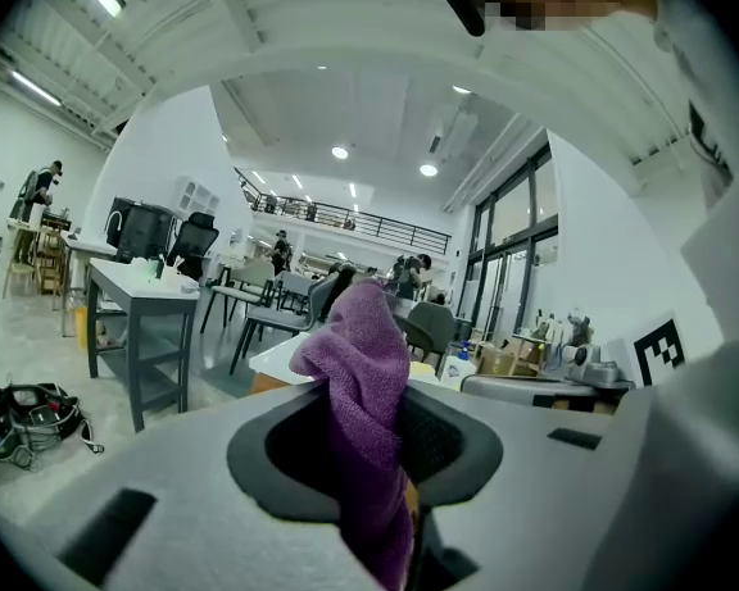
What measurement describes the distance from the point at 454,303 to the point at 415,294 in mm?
3064

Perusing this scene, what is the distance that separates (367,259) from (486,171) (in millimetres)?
4481

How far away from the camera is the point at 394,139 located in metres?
4.714

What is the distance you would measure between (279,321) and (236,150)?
8.856 metres

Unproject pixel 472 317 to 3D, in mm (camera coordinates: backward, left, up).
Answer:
(-4466, -2537, -555)

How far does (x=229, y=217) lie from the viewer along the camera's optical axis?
12.003 ft

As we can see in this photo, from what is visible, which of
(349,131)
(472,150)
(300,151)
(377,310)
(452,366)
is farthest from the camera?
(300,151)

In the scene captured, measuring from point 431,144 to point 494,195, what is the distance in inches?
88.40

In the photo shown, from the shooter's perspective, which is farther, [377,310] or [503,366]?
[503,366]

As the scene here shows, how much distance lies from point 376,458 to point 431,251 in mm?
6642

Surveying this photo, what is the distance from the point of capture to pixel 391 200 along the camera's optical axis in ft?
20.959

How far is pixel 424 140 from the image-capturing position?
4455mm

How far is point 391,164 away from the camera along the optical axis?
5910mm

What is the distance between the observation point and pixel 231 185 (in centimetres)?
340.9

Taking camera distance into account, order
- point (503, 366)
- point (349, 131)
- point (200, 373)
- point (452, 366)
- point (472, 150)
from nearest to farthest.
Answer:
1. point (452, 366)
2. point (200, 373)
3. point (503, 366)
4. point (472, 150)
5. point (349, 131)

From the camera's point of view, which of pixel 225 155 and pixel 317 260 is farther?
pixel 317 260

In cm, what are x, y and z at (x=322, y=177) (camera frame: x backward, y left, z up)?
(-617.4, 167.8, 427.4)

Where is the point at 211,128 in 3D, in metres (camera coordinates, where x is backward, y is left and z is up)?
(-2.173, 2.900, 3.040)

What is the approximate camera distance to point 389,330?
9.8 centimetres

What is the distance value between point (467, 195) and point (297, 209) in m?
5.870

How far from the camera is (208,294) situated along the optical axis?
8.970 feet

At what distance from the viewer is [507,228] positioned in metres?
3.811

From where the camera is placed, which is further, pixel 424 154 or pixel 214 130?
pixel 424 154
